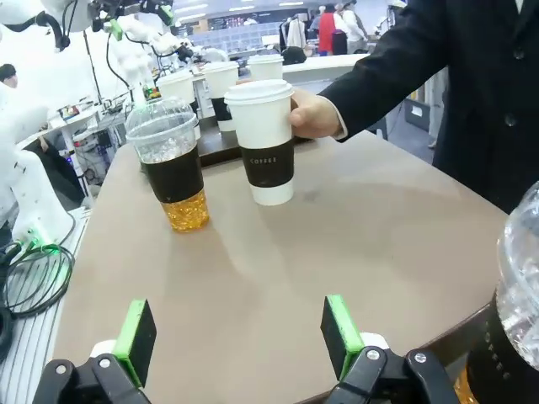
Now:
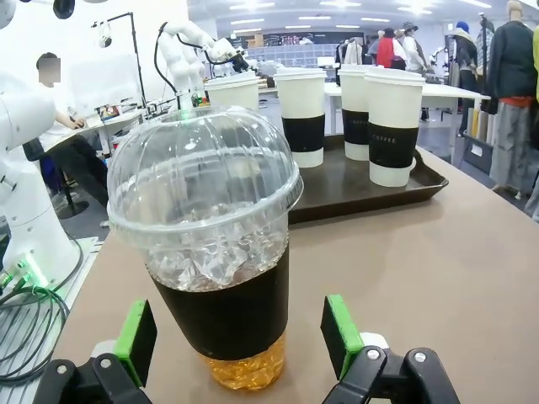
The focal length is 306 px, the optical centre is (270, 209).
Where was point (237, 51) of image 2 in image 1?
[181, 43]
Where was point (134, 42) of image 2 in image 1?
[86, 44]
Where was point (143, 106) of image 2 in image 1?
[99, 103]
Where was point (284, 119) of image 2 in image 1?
[212, 100]
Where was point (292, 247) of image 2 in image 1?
[216, 174]
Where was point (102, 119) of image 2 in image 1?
[64, 119]
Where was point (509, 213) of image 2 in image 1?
[372, 142]
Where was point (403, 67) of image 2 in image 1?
[345, 40]
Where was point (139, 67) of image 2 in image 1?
[93, 67]
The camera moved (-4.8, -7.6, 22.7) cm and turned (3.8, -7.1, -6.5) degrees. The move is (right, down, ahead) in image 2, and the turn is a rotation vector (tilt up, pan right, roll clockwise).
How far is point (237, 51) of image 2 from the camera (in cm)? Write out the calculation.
Same point in image 1: (181, 43)
Lens distortion: too large to triangulate
Depth by eye ~ 203.5 cm
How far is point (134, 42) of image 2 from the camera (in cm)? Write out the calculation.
Same point in image 1: (86, 44)
Lens distortion: too large to triangulate
Depth by eye ~ 190.1 cm
